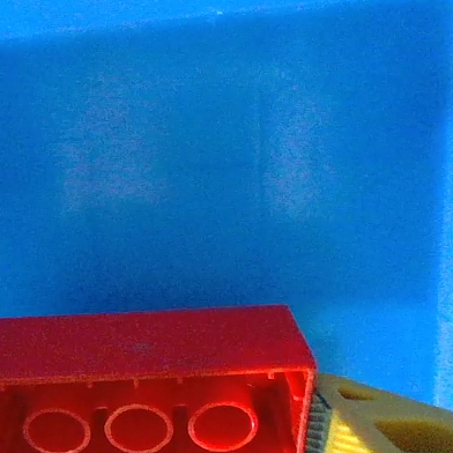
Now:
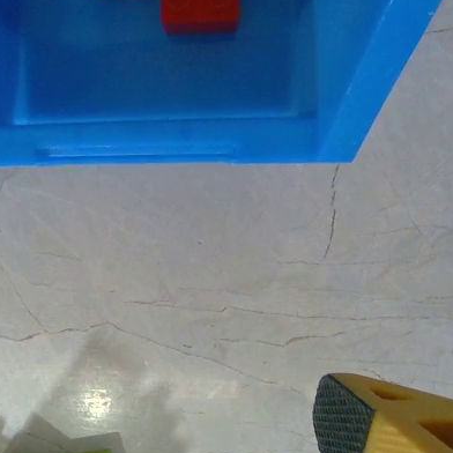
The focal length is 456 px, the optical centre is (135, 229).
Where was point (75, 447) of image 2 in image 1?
out of view
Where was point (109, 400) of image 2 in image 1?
out of view
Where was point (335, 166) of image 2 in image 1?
out of view
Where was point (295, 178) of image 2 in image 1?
out of view
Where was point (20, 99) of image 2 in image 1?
out of view
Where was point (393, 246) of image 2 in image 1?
out of view
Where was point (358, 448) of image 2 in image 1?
on the gripper
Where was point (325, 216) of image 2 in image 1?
out of view
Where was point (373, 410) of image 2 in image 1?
on the gripper
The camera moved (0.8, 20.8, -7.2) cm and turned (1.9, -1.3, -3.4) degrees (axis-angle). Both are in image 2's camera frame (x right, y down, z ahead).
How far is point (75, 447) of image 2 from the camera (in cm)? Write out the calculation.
In image 1: out of view, so can't triangulate
Estimated depth ≈ 25.6 cm
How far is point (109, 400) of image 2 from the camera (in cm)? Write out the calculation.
In image 1: out of view, so can't triangulate
Estimated depth ≈ 24.7 cm
